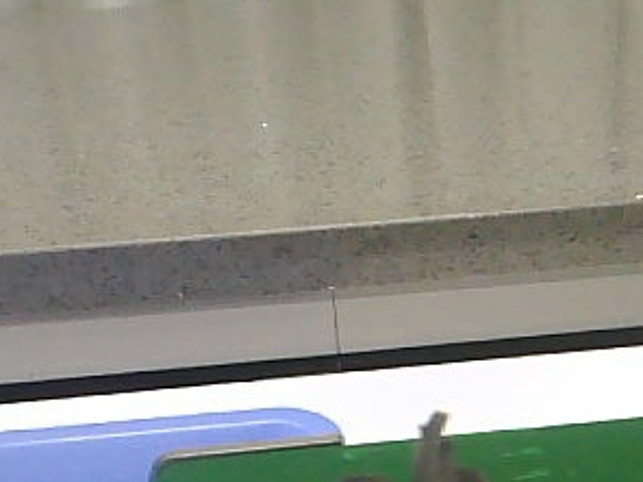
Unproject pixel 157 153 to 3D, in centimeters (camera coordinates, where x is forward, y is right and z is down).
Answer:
(71.9, -10.7, -5.7)

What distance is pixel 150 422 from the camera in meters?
0.53

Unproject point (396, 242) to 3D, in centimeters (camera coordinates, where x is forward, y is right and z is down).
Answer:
(58.8, 4.1, 0.1)

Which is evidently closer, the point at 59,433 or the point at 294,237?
the point at 59,433

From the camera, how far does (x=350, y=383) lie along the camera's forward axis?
60.6cm

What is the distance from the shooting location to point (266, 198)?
0.63 metres

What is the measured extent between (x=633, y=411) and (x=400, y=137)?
0.25 meters

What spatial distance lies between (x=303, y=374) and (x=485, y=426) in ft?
0.41

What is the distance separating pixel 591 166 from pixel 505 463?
0.27 meters

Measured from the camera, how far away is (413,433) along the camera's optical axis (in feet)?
1.82

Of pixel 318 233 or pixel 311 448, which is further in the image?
pixel 318 233

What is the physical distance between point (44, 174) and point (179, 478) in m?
0.32

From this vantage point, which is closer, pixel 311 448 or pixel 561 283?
pixel 311 448

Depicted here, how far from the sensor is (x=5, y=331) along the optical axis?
24.00 inches

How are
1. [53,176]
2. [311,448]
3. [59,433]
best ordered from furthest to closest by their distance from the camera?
1. [53,176]
2. [59,433]
3. [311,448]

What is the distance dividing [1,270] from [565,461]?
32.8 cm

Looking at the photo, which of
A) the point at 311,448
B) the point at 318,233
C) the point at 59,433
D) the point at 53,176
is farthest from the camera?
the point at 53,176

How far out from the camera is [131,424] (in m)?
0.53

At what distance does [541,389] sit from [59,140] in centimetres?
38.0

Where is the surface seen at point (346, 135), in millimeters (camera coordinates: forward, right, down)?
(722, 17, -70)

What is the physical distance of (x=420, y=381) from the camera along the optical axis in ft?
1.97

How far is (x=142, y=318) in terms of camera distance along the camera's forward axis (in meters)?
0.61

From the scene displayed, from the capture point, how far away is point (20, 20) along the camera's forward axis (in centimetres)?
113.8
